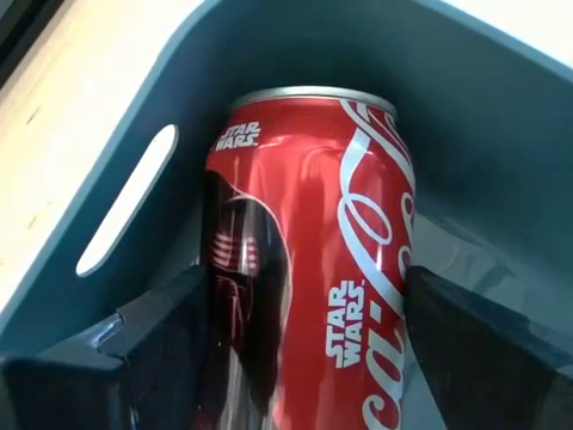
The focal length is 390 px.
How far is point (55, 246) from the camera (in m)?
0.087
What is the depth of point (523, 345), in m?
0.062
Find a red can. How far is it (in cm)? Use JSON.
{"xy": [309, 177], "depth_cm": 9.2}
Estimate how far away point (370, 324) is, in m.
0.092
